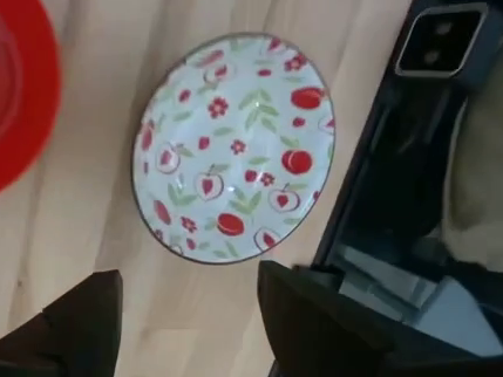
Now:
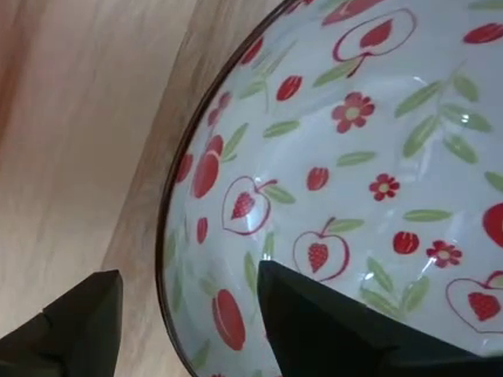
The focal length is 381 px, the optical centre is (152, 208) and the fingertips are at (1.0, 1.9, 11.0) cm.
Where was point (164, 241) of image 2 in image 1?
[133, 172]
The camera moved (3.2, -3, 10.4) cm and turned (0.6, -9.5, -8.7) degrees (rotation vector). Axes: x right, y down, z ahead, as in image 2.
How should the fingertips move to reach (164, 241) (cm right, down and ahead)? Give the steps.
Same point in image 1: (133, 172)
Lens distortion: small
With the camera's turn undone = (133, 172) rotated by (-0.6, 9.5, 8.7) degrees = (202, 178)
Disparity in y = 178 − 241 = -63 px
Pixels from centre = 178 − 208 = -30 px
Depth = (focal length × move down − pixels from centre × move ahead) ÷ disparity = (381 × (-3) − (-30) × 10.4) ÷ (-63) = (-1143 − (-312)) ÷ (-63) = -831 ÷ (-63) = 13.2 cm
Right of the camera = (x − centre x) × depth ÷ focal length = (164 − 152) × 13.2 ÷ 381 = 0.4 cm
Down from the camera = (y − centre y) × depth ÷ focal length = (241 − 208) × 13.2 ÷ 381 = 1.1 cm
Offset = (right, down, depth) − fingertips = (0.4, 1.1, 13.2) − (1.0, 1.9, 11.0) = (-0.6, -0.8, 2.2) cm
Between the fingers? no
